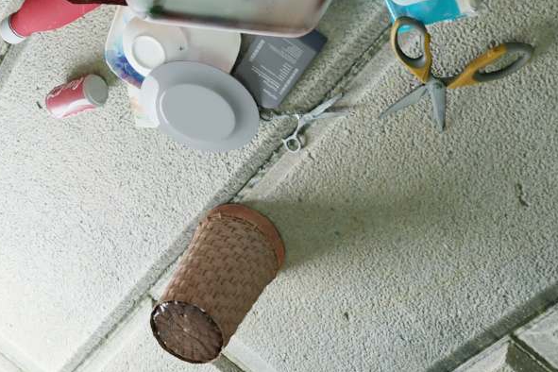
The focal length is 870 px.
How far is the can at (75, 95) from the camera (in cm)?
136.5
